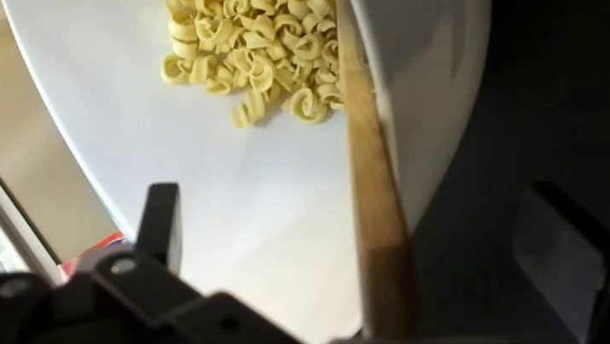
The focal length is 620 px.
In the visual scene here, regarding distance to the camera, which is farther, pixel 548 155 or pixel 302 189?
pixel 302 189

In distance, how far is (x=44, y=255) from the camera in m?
1.036

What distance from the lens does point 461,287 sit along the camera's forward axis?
1.418 ft

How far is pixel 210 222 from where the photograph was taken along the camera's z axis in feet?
1.293

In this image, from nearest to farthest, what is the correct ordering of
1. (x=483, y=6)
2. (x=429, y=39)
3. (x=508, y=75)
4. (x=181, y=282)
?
(x=181, y=282), (x=429, y=39), (x=483, y=6), (x=508, y=75)

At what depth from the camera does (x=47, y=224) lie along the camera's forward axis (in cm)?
107.8

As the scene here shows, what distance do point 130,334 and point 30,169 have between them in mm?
1134

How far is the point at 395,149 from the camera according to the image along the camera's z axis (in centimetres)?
17.1

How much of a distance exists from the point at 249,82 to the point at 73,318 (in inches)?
11.93

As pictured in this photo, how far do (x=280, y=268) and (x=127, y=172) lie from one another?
0.122 meters

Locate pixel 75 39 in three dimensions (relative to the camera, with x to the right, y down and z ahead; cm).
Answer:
(-14.6, -8.4, 38.0)

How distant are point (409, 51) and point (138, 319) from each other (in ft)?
0.360

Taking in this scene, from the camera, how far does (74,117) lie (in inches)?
15.41

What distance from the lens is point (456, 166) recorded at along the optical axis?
0.381 metres

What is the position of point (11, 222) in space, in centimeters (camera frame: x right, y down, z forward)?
(-51.8, 8.9, 105.4)

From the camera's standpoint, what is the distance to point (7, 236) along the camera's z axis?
1.035m

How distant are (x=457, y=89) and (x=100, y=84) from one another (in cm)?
25.5

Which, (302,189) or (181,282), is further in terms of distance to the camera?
(302,189)

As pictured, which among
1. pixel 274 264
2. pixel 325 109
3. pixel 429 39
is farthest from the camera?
pixel 325 109

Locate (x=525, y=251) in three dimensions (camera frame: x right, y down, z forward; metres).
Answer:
(0.055, 0.020, 0.165)

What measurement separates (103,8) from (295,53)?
0.412 ft

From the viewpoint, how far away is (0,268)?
3.486 feet

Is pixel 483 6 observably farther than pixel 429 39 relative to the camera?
Yes
